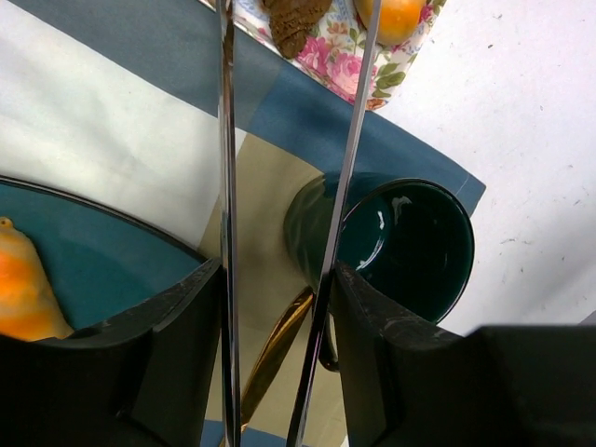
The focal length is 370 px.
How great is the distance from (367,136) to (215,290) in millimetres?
166

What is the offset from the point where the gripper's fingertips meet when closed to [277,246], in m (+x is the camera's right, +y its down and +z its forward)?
(-0.004, -0.003, 0.104)

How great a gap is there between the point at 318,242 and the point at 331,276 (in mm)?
40

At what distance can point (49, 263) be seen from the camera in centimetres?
20.2

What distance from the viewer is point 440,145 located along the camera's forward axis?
279mm

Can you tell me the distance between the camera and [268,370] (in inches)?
10.79

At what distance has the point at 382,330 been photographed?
3.06 inches

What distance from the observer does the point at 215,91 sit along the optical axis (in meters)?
0.215

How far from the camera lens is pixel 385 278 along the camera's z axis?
25.2cm

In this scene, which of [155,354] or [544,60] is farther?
[544,60]

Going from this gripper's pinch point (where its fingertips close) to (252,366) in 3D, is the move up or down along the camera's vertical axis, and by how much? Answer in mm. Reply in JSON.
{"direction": "down", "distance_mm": 86}

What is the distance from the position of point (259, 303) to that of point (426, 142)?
0.172m

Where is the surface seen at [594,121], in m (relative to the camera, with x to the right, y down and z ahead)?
(0.272, -0.095, 0.324)

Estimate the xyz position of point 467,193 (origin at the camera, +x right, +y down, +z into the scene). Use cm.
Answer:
(13.6, -2.6, 28.2)

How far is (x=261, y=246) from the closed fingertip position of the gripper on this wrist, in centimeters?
10.1

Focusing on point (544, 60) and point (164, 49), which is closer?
point (164, 49)

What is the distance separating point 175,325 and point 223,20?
18.2 centimetres

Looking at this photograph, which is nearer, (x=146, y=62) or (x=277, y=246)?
(x=146, y=62)

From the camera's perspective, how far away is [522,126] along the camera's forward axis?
0.986ft

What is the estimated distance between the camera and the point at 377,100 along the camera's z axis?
0.246 meters

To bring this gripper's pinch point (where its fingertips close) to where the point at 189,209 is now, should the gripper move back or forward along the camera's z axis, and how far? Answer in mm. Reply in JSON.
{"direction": "forward", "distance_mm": 77}

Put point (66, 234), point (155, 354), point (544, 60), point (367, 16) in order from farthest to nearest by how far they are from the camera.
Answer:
point (544, 60) > point (367, 16) > point (66, 234) > point (155, 354)

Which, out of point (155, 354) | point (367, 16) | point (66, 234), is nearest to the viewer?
point (155, 354)

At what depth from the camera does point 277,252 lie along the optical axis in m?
0.254

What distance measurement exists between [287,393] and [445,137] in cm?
23.3

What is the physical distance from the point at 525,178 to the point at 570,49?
109 millimetres

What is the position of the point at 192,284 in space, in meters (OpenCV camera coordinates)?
(-0.030, 0.018, 0.113)
